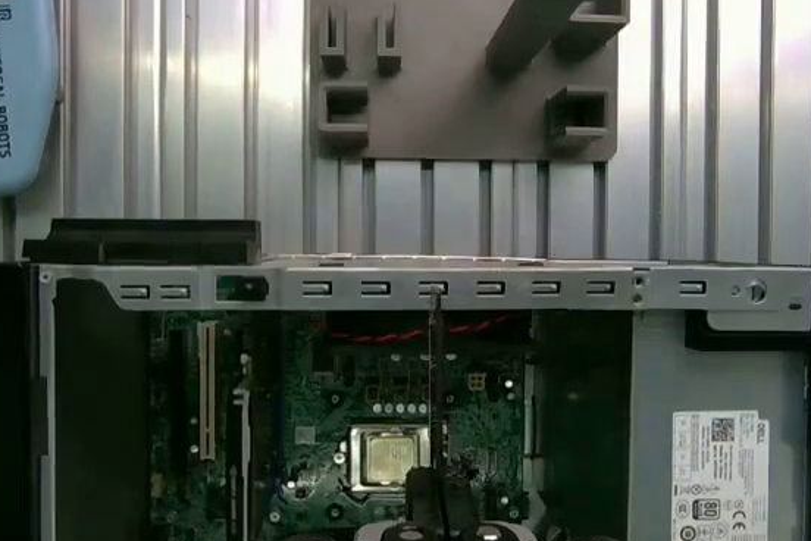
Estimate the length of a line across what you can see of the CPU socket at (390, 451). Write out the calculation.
Physical size ≈ 4.4 cm
Edges: (390, 425), (390, 491)
Size in pixels = 491 - 425 = 66 px
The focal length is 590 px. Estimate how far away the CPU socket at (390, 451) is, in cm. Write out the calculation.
Distance = focal length × physical size / size in pixels = 590 × 4.4 / 66 = 39.3 cm
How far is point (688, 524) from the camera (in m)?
0.246
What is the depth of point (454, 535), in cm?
11.8
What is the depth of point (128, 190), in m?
0.382
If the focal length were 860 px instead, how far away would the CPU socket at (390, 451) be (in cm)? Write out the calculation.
Distance = focal length × physical size / size in pixels = 860 × 4.4 / 66 = 57.3 cm
